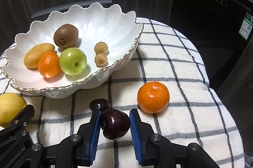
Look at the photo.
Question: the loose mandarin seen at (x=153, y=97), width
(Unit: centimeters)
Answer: 4.5

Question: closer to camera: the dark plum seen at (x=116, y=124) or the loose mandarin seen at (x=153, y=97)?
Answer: dark plum

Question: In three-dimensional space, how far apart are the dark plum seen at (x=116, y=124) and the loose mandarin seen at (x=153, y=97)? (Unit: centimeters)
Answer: 7.8

